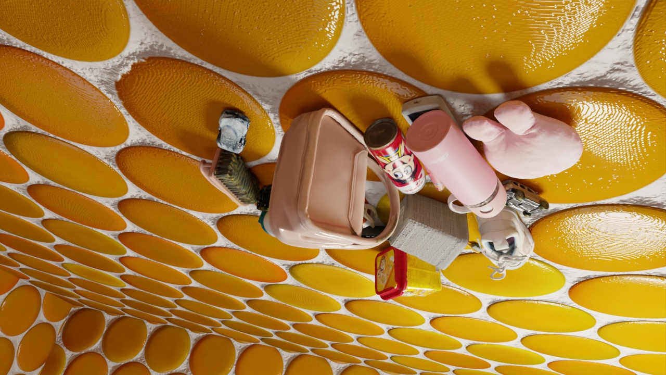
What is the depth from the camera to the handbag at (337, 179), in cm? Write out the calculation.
Opposite edges: (329, 108), (329, 249)
True size across the line of sight ≈ 21.5 cm
Size in the image = 249 - 108 = 141 px
Focal length ≈ 480 px
Depth = focal length × true size / size in the image = 480 × 21.5 / 141 = 73.2 cm
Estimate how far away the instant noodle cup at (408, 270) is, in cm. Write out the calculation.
Opposite edges: (374, 273), (440, 273)
True size across the line of sight ≈ 14.8 cm
Size in the image = 440 - 374 = 66 px
Depth = focal length × true size / size in the image = 480 × 14.8 / 66 = 107.6 cm
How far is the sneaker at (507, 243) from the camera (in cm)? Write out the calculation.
Opposite edges: (477, 216), (508, 269)
True size across the line of sight ≈ 11.1 cm
Size in the image = √((508 - 477)² + (269 - 216)²) = 61 px
Depth = focal length × true size / size in the image = 480 × 11.1 / 61 = 87.3 cm
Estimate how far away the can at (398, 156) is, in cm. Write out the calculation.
Opposite edges: (372, 122), (417, 192)
True size across the line of sight ≈ 12.6 cm
Size in the image = √((417 - 372)² + (192 - 122)²) = 83 px
Depth = focal length × true size / size in the image = 480 × 12.6 / 83 = 72.9 cm
